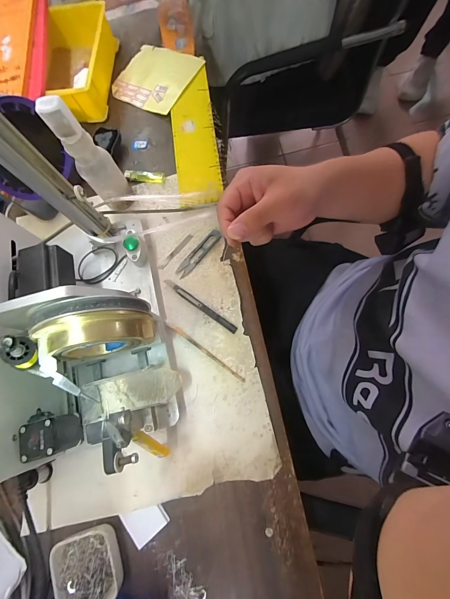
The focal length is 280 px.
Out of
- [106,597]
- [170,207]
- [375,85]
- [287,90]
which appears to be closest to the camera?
[106,597]

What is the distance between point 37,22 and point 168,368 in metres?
0.730

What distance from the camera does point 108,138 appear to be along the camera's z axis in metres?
0.529

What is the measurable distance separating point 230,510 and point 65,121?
0.560m

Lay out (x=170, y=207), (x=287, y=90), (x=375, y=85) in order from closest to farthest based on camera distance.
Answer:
(x=170, y=207) → (x=287, y=90) → (x=375, y=85)

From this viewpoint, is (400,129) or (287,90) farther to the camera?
(400,129)

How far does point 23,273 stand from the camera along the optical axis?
376mm

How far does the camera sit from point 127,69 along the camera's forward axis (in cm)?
60.3

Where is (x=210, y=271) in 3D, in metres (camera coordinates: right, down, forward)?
(-0.024, -0.048, 0.470)

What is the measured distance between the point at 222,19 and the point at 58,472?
3.204 feet

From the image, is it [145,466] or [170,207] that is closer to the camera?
[145,466]

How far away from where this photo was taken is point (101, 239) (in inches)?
16.97

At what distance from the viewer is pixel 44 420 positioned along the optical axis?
328 millimetres

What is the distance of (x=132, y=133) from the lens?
0.559 metres

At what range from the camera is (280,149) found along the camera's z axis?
1.293m

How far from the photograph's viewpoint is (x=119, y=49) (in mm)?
621

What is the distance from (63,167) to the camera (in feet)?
1.637

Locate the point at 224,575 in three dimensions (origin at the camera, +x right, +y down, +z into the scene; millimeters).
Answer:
(0, 361, 364)

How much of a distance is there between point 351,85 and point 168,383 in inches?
38.11

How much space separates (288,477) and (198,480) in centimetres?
12.6

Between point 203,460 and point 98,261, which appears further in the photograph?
point 98,261

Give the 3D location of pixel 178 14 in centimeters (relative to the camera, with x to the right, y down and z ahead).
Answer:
(-10.3, -63.2, 61.5)

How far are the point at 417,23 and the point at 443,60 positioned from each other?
34.9cm
